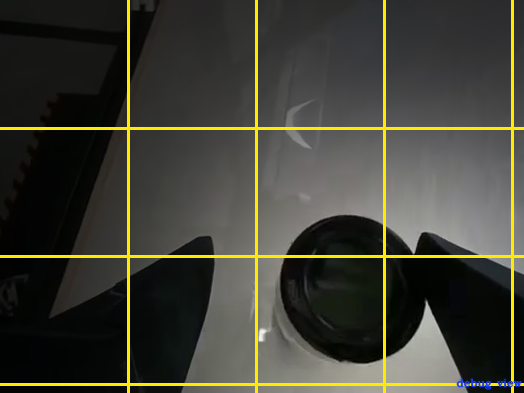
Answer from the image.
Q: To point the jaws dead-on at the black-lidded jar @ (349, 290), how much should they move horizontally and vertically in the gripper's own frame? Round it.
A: 1cm to the right / 1cm down
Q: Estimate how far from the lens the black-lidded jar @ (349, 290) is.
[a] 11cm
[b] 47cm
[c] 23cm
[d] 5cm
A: a
